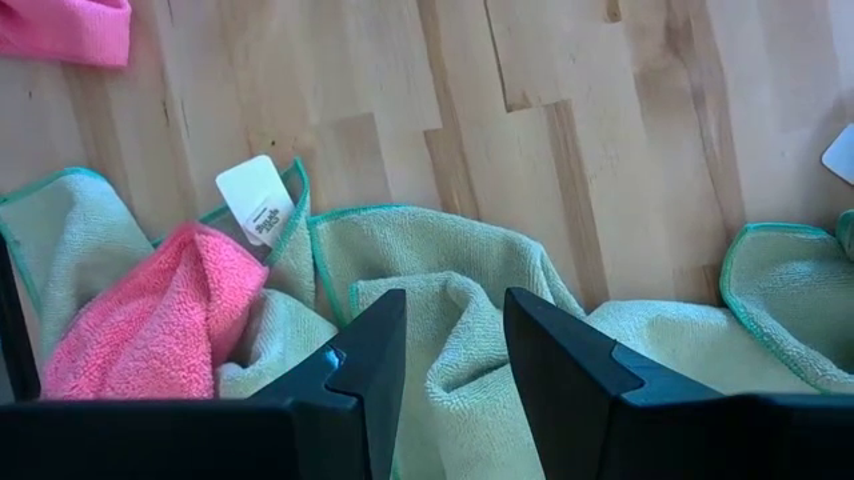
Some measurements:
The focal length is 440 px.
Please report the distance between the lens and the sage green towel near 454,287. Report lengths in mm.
Roughly 270 millimetres.
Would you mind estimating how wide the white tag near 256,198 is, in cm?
I'd put it at 3.6 centimetres.
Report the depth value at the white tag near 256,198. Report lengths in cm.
27.3 centimetres from the camera.
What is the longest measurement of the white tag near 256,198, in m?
My estimate is 0.051 metres.
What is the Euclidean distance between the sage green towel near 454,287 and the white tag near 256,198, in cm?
About 13.6 centimetres, straight-line.
